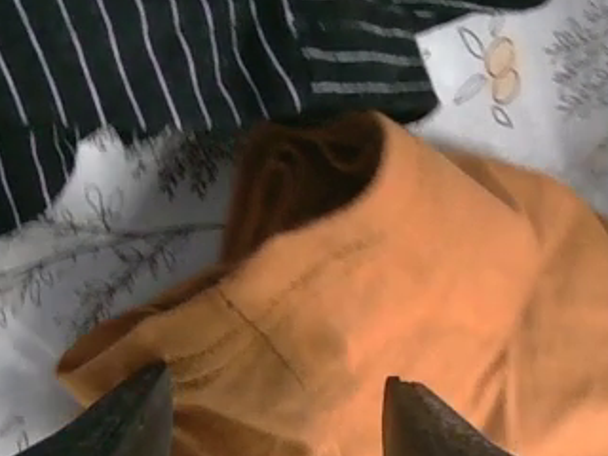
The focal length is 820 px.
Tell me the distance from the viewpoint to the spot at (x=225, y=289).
14 cm
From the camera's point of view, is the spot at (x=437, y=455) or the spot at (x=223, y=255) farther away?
The spot at (x=223, y=255)
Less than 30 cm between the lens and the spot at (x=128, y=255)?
Yep
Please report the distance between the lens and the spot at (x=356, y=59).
13 cm
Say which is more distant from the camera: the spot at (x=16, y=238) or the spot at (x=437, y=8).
The spot at (x=437, y=8)
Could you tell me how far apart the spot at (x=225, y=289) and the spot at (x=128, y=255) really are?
2 cm
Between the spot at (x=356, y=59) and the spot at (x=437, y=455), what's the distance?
6 cm
